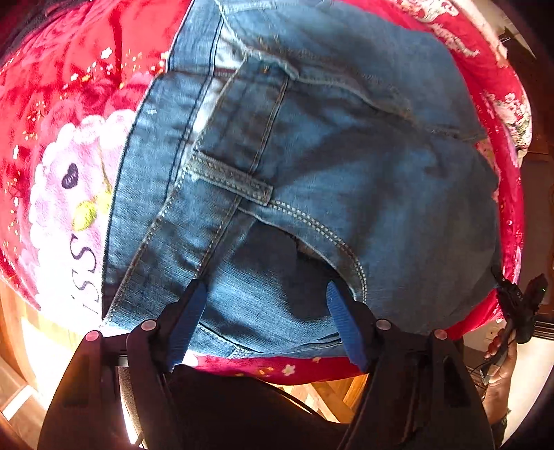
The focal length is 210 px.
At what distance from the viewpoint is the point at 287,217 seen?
11.1 cm

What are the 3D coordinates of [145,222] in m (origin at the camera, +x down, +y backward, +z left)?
(-0.002, -0.102, 0.065)

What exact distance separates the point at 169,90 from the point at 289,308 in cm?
14.8

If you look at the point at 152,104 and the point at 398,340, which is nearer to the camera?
the point at 398,340

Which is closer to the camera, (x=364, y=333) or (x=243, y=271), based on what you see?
(x=364, y=333)

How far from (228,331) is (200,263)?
0.044 metres

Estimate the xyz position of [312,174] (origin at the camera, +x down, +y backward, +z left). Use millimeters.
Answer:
(-29, -112, -25)

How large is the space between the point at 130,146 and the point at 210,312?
107 mm

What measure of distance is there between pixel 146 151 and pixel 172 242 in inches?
2.11

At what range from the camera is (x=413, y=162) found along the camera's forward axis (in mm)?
127

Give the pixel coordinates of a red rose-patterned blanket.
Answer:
[69,69]

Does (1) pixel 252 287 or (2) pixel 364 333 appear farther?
(1) pixel 252 287

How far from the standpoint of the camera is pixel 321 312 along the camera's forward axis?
0.113 meters

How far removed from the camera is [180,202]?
10.4 centimetres

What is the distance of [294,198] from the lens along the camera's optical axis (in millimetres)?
111

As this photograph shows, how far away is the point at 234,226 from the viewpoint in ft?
0.355

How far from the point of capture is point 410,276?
5.04 inches

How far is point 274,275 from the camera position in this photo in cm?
10.7
